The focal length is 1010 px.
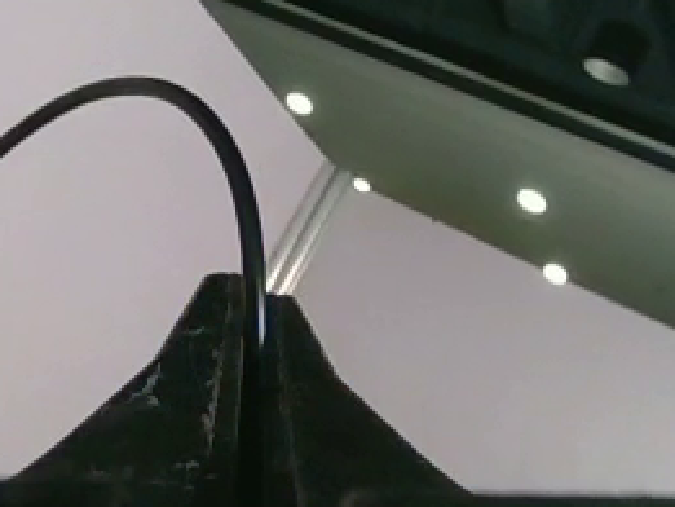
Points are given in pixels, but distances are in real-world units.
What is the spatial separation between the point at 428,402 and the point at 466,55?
2.90 meters

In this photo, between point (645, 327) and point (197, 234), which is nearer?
point (197, 234)

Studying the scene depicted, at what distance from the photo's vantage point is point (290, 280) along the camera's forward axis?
1.14 m

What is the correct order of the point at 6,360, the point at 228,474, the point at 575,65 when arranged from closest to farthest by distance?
the point at 228,474
the point at 6,360
the point at 575,65

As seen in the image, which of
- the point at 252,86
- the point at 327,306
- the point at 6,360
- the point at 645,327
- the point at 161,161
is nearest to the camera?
the point at 6,360

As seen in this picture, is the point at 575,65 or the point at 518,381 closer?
the point at 518,381

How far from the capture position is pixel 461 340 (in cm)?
109.7

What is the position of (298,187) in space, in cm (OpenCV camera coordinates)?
(-4.5, -7.4, 112.5)

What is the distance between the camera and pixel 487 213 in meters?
3.96

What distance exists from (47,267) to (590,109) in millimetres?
3131

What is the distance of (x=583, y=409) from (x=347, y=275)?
0.28 meters

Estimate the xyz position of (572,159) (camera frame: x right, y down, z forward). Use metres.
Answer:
(0.849, -0.348, 3.743)

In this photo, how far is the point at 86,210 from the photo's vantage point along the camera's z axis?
819 millimetres

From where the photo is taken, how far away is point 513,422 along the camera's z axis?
1.06m

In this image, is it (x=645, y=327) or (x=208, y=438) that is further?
(x=645, y=327)

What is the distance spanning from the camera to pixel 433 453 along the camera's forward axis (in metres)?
1.08

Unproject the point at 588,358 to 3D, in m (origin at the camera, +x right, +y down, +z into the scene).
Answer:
(0.253, 0.105, 1.065)

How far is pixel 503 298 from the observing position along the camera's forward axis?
109.8 centimetres

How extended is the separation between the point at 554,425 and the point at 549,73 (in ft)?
9.50

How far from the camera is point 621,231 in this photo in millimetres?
3799

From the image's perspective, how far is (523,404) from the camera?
1.07 m

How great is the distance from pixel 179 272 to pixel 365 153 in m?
3.12

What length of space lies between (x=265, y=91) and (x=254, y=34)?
126.77 inches
